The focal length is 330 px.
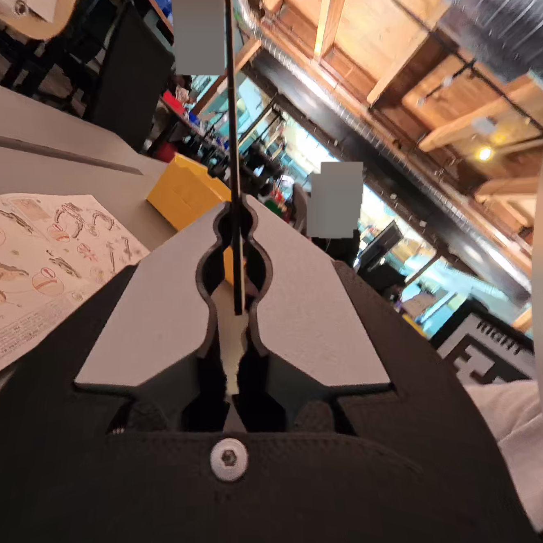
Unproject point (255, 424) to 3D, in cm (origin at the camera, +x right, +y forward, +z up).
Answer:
(-1.8, 32.9, -13.9)

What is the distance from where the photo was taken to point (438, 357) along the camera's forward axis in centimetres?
7.6

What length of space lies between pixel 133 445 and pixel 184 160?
0.624m

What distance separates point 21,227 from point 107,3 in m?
2.742

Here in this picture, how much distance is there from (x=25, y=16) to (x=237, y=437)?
0.394 m

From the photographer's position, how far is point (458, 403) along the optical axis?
0.069 metres

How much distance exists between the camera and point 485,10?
202.1 cm

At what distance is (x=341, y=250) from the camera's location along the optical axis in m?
0.577

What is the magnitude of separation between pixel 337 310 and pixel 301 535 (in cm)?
4.5

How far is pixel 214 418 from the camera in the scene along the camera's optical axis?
0.293 m

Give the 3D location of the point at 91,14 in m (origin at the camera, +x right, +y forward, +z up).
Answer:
(-1.232, 1.924, 1.760)

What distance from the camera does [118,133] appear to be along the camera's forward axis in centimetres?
100.0

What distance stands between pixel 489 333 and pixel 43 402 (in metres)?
0.920

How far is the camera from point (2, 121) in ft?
1.213

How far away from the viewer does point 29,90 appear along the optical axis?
1.968m

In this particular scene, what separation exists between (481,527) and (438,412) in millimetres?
16

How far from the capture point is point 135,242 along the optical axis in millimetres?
421

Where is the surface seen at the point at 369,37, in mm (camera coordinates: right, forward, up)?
(1389, 4520, 3413)
